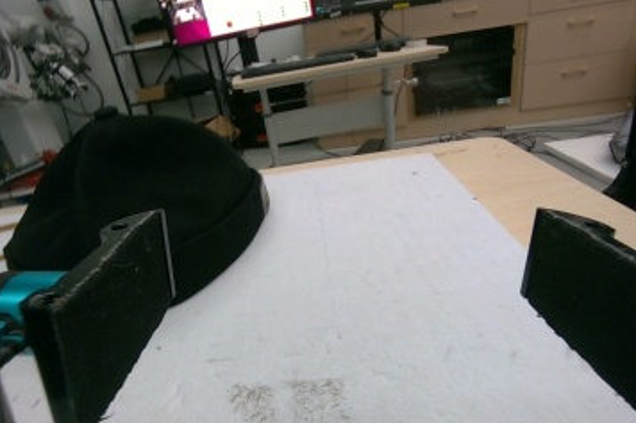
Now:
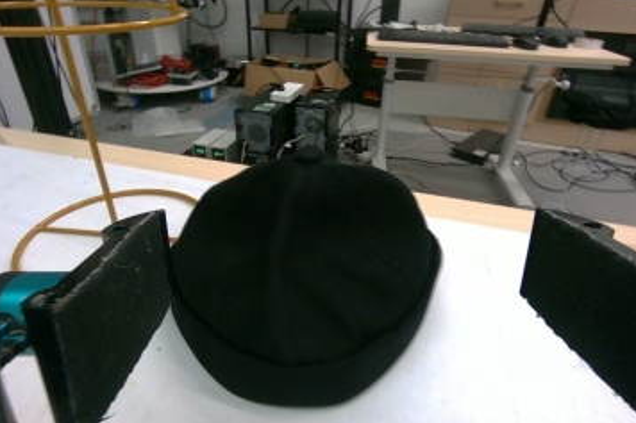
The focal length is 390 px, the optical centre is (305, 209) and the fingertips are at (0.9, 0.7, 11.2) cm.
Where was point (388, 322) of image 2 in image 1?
[206, 223]
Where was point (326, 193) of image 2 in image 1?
[126, 140]
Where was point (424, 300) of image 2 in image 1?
[250, 210]
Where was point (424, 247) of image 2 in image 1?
[238, 171]
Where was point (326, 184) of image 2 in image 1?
[125, 133]
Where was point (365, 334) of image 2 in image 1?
[183, 236]
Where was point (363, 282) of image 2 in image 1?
[181, 202]
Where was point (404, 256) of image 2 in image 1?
[219, 179]
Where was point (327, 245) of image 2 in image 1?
[144, 182]
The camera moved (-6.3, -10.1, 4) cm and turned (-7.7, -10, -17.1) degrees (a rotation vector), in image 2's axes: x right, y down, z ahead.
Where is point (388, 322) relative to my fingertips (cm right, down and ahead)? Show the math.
Match in image 1: (206, 223)
Lens distortion: small
Without the rotation = (206, 223) rotated by (7.7, 10, 17.1) degrees = (283, 152)
Parallax in y = 152 - 322 = -170 px
Pixels from centre = 152 - 209 = -57 px
Depth = (focal length * move down - pixels from centre * move ahead) / parallax = (390 * (-10.1) - (-57) * 4) / (-170) = (-3939 - (-228)) / (-170) = -3711 / (-170) = 21.8 cm
Right of the camera = (x - centre x) * depth / focal length = (388 - 305) * 21.8 / 390 = 4.6 cm
Down from the camera = (y - centre y) * depth / focal length = (322 - 209) * 21.8 / 390 = 6.3 cm
From the fingertips = (right, down, depth) - fingertips = (4.6, 6.3, 21.8) - (0.9, 0.7, 11.2) = (3.7, 5.6, 10.6) cm
Between the fingers? no
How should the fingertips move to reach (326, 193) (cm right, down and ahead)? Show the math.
Match in image 1: (126, 140)
Lens distortion: small
Without the rotation = (126, 140) rotated by (7.7, 10, 17.1) degrees = (231, 51)
Parallax in y = 51 - 193 = -142 px
Pixels from centre = 51 - 209 = -158 px
Depth = (focal length * move down - pixels from centre * move ahead) / parallax = (390 * (-10.1) - (-158) * 4) / (-142) = (-3939 - (-632)) / (-142) = -3307 / (-142) = 23.3 cm
Right of the camera = (x - centre x) * depth / focal length = (326 - 305) * 23.3 / 390 = 1.3 cm
Down from the camera = (y - centre y) * depth / focal length = (193 - 209) * 23.3 / 390 = -1.0 cm
From the fingertips = (right, down, depth) - fingertips = (1.3, -1.0, 23.3) - (0.9, 0.7, 11.2) = (0.4, -1.7, 12.1) cm
Between the fingers? no
